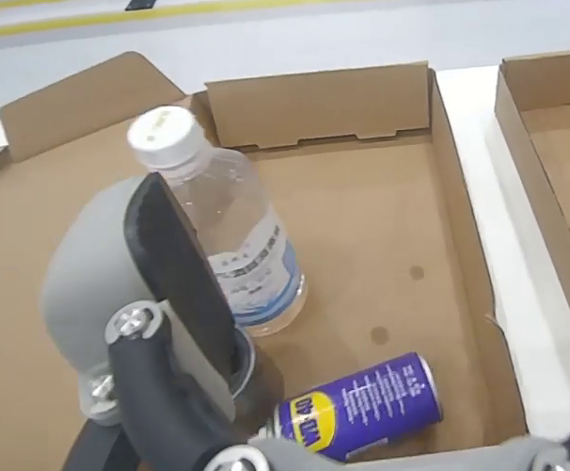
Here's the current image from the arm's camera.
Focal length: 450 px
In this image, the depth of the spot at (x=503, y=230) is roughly 34.9 centimetres.
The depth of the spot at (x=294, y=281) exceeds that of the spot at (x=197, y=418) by 24.5 centimetres.
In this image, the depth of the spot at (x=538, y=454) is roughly 6.0 centimetres.
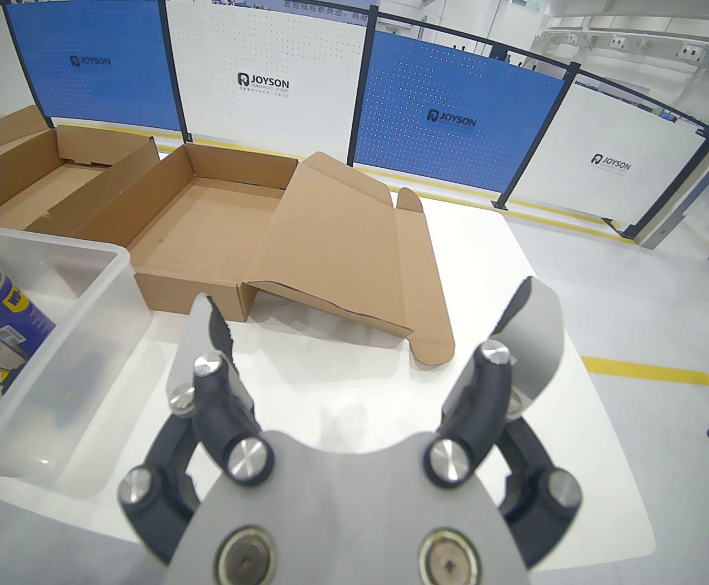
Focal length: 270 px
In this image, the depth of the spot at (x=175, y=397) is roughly 7.8 centimetres.
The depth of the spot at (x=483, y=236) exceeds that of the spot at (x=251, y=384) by 25.9 centimetres.
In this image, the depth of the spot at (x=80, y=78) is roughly 198.3 centimetres.
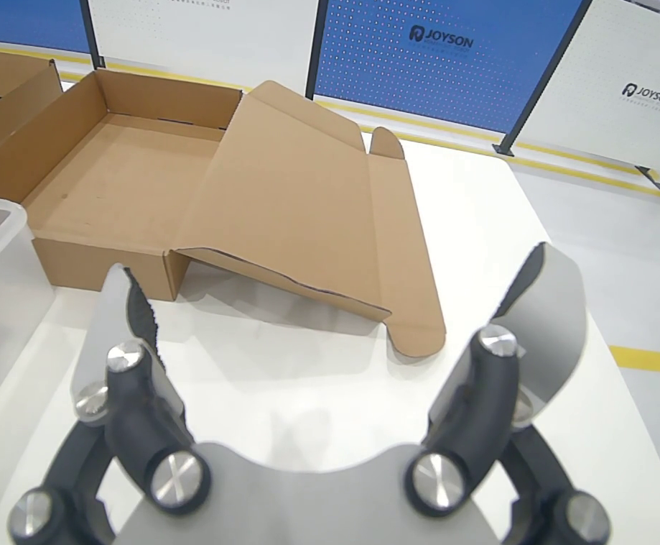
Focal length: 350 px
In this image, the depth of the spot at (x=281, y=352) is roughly 30.5 centimetres.
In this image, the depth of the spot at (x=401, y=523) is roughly 5.7 centimetres.
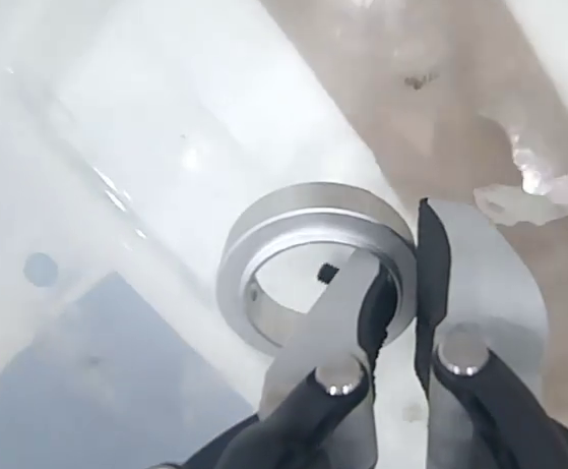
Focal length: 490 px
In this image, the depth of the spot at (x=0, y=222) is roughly 22.4 centimetres.
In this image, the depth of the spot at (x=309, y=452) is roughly 8.0 centimetres.
